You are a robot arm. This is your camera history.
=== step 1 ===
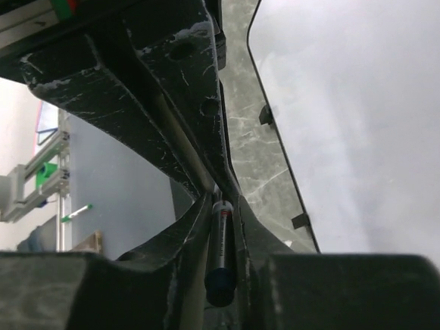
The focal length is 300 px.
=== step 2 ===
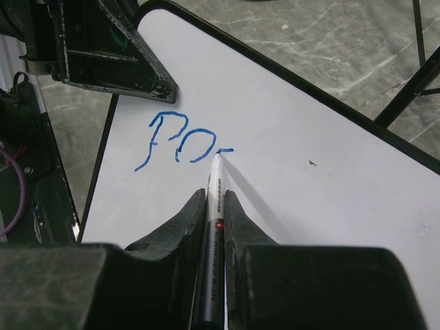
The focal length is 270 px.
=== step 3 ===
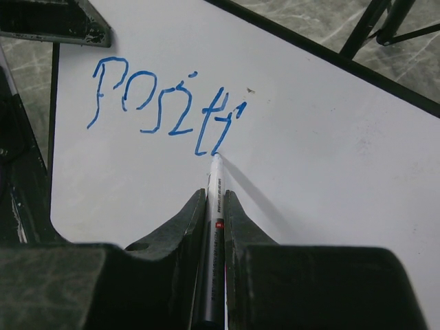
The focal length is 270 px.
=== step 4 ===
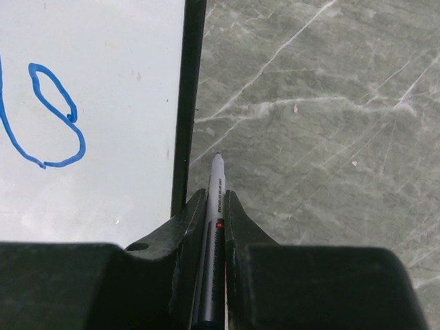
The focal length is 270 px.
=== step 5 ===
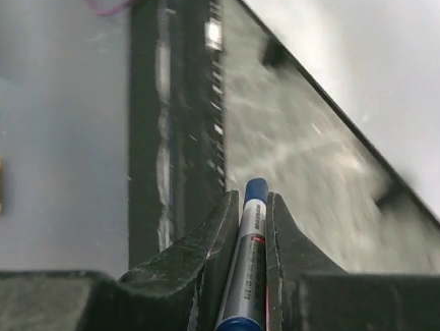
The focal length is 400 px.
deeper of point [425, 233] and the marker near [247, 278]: point [425, 233]
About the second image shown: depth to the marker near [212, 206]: 13.1 cm
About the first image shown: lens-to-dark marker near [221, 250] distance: 10.8 cm
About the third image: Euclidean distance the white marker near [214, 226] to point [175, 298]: 5.4 cm
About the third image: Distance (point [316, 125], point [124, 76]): 13.9 cm
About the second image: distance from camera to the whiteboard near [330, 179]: 17.3 cm
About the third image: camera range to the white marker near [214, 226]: 11.8 cm
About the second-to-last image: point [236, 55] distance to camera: 25.9 cm
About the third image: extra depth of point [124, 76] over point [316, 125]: 3.4 cm
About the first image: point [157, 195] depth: 55.0 cm
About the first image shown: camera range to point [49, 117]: 128.9 cm
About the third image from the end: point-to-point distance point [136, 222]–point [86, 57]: 14.4 cm
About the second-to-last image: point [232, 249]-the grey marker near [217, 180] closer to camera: point [232, 249]
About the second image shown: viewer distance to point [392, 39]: 39.8 cm
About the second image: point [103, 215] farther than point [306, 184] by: 9.2 cm
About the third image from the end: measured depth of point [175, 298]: 6.5 cm
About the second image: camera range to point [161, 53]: 18.7 cm
